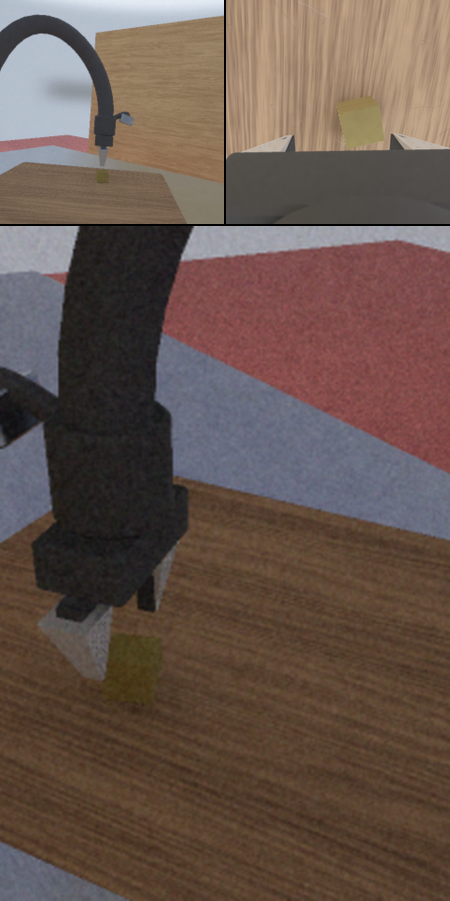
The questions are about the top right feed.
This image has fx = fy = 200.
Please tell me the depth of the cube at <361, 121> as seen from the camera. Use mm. About 133 mm.
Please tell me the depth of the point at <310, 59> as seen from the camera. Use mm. About 145 mm.
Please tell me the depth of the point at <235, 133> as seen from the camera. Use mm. About 157 mm.
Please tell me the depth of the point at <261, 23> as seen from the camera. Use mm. About 135 mm.
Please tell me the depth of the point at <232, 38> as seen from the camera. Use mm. About 136 mm.
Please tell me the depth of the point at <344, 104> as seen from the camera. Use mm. About 147 mm.
